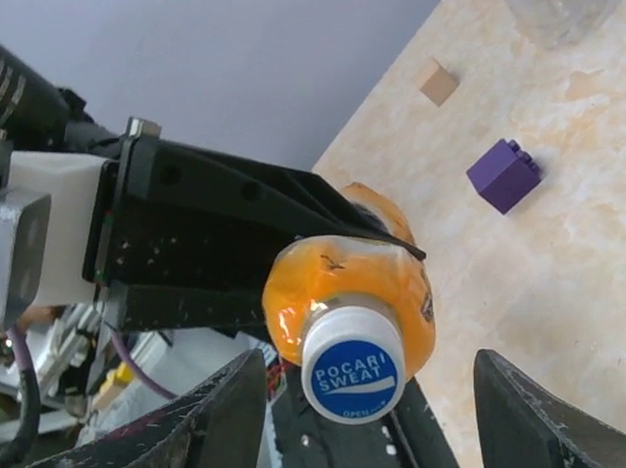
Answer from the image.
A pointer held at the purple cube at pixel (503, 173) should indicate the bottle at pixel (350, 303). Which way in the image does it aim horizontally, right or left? left
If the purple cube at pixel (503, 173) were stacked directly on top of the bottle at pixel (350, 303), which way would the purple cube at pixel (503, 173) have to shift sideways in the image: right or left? left
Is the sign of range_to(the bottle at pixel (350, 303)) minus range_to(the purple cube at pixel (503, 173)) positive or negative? negative
